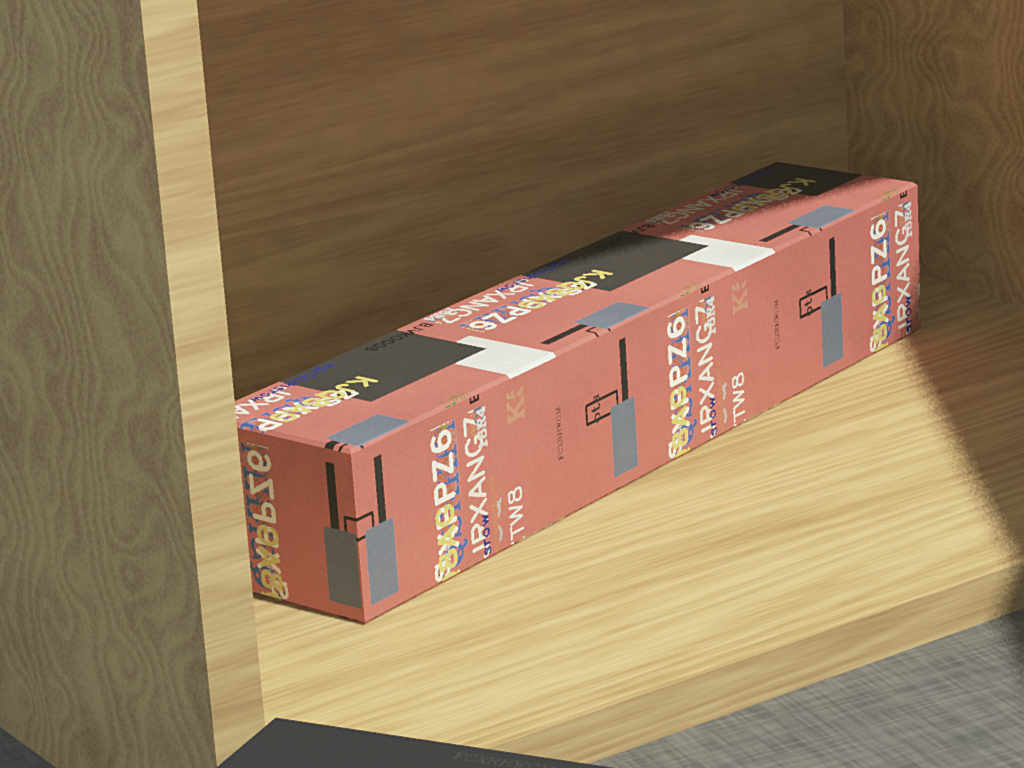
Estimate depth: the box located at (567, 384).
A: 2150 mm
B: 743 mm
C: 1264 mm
B
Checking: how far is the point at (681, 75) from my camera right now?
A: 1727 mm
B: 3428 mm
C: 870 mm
C
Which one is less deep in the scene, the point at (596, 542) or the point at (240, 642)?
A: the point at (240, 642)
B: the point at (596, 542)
A
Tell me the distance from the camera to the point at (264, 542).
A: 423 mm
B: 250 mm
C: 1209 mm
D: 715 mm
D
